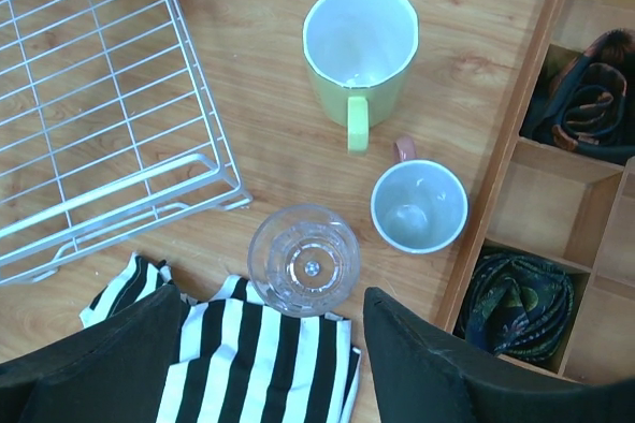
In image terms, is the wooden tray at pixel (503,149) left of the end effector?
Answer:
Nope
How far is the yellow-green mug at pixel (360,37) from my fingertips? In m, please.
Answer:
0.285 m
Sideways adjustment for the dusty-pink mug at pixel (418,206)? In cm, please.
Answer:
Right 12.4 cm
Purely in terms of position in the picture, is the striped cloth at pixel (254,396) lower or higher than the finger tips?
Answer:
Lower
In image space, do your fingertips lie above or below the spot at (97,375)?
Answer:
Above
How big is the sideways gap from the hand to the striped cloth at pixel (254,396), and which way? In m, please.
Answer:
Left 0.025 m
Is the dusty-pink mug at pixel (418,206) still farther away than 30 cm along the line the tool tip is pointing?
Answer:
Nope
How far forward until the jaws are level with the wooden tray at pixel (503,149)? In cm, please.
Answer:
19.9 cm
